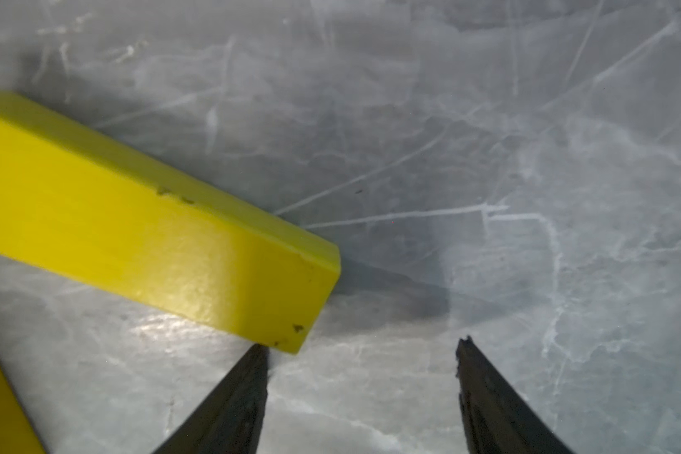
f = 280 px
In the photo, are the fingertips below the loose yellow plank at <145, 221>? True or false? true
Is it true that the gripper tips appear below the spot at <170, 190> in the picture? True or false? true
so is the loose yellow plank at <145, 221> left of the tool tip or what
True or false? true
